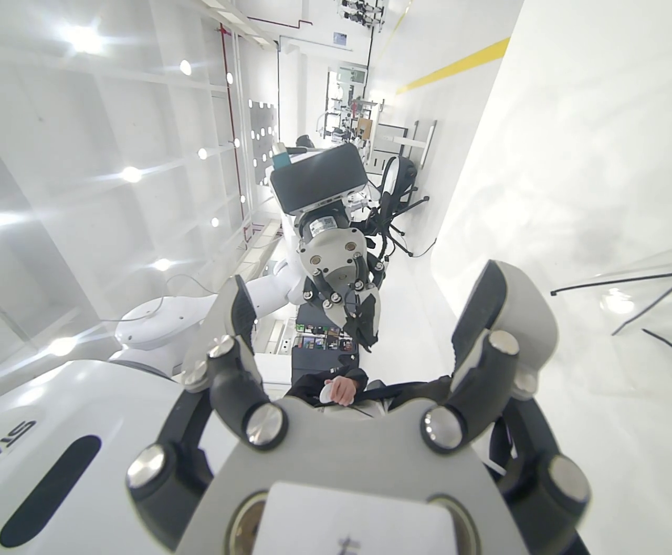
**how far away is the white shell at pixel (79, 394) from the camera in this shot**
263 mm

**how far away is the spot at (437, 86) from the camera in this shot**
2545 mm

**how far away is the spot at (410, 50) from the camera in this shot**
3636 mm

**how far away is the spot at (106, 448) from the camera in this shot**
237 mm

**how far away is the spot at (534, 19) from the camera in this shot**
358 mm

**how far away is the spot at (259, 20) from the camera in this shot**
5810 mm

